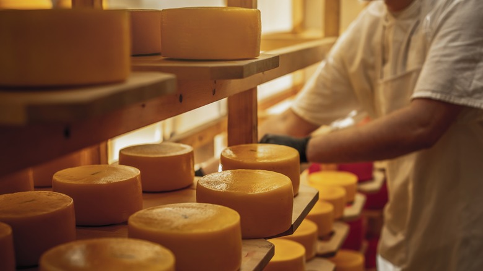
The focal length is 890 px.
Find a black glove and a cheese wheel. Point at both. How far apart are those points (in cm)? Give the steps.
Black glove: pixel (289, 143), depth ~ 303.6 cm
Cheese wheel: pixel (210, 33), depth ~ 194.4 cm
Gap across the image ~ 34.2 cm
Depth gap = 303.6 - 194.4 = 109.2 cm
Straight-line distance = sqrt(gap across the image**2 + depth gap**2) = sqrt(34.2**2 + 109.2**2) = 114.4 cm
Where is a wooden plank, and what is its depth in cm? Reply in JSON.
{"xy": [205, 67], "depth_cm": 184.4}
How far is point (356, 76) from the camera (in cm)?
354.1
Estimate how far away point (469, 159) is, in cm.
319.4
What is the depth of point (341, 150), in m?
3.077
